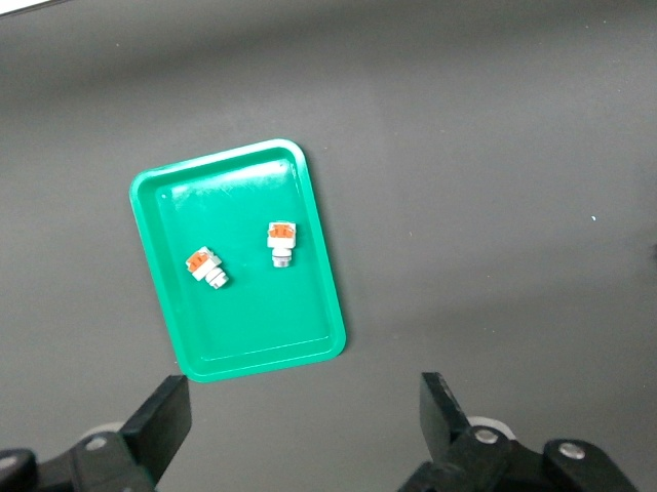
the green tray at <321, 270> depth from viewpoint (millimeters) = 574
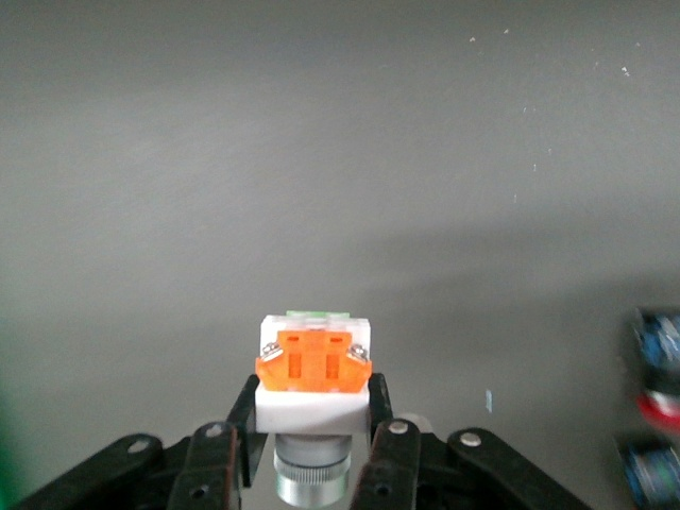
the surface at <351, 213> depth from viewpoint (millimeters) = 296
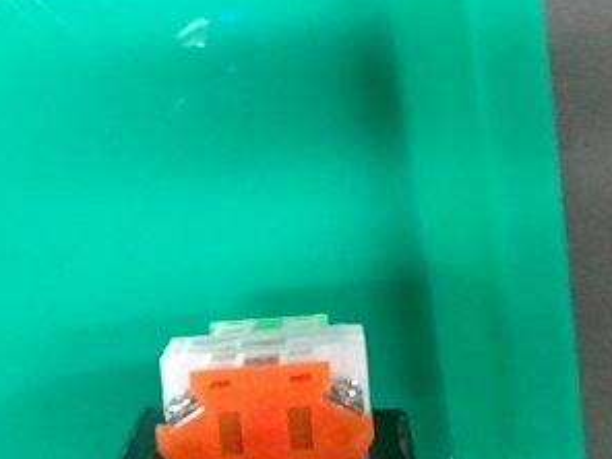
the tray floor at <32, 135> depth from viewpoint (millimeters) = 175
